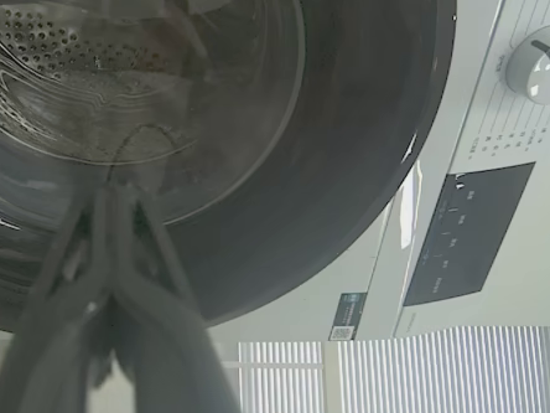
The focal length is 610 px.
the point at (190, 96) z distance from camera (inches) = 19.0
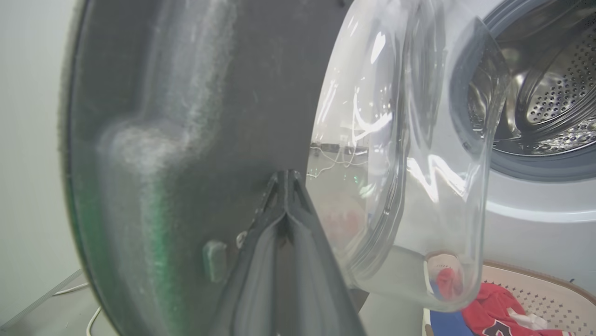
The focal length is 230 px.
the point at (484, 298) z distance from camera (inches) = 17.6
